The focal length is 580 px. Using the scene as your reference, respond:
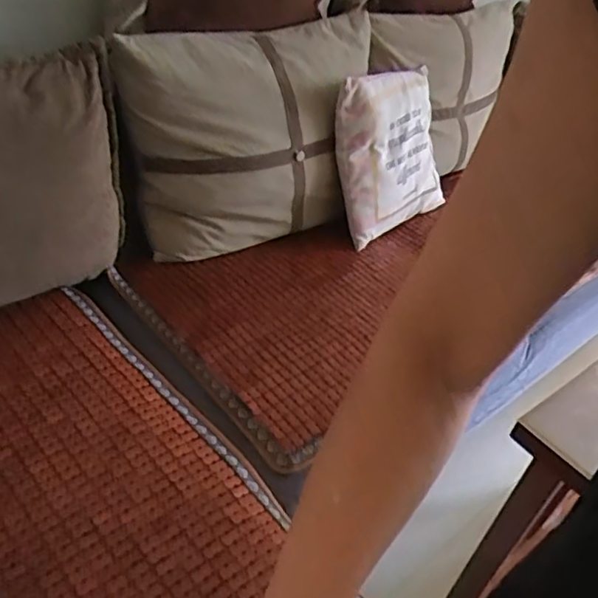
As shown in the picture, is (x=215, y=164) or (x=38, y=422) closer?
(x=38, y=422)

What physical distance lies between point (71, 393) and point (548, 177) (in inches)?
34.68

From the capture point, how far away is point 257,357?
1088 mm

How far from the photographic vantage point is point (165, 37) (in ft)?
3.73

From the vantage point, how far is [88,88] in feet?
3.58

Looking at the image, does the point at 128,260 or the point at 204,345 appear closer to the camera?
the point at 204,345

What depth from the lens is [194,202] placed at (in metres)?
1.25

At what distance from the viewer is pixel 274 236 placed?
139.2 centimetres

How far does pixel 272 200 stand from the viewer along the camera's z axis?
132.6cm

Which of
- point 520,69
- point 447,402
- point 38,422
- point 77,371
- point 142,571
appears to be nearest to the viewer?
point 520,69

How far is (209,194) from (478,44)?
3.269 feet

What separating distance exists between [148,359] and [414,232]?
2.613ft

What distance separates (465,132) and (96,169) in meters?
1.08

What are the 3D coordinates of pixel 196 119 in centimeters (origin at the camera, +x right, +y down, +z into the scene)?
(-20.9, -36.3, 118.2)

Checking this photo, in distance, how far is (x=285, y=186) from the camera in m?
1.32

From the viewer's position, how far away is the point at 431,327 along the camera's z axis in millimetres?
326

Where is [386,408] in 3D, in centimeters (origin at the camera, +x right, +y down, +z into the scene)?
(5.0, 6.3, 33.4)

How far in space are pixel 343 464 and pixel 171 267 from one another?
101.6cm

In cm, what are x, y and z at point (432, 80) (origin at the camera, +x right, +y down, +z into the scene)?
(35.5, -58.3, 155.0)

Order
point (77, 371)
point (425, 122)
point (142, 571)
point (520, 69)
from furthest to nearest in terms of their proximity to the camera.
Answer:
point (425, 122), point (77, 371), point (142, 571), point (520, 69)

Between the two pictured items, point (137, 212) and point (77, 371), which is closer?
point (77, 371)

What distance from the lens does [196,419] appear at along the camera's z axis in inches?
38.56

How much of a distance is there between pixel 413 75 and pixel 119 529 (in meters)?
1.24
